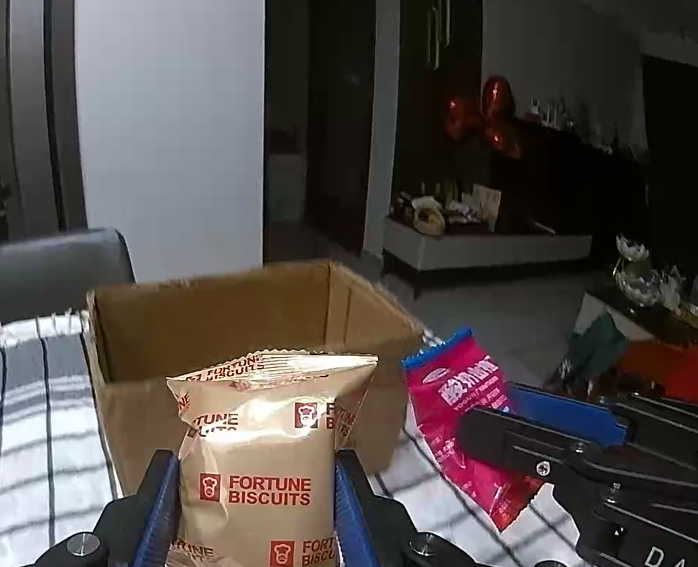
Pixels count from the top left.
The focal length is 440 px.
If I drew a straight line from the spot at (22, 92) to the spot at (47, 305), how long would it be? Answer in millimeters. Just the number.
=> 1018
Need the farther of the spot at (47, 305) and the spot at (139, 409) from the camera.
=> spot at (47, 305)
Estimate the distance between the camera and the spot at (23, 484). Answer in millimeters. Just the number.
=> 287
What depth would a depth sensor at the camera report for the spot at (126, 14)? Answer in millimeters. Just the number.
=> 1032
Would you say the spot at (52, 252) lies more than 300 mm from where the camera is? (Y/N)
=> Y.
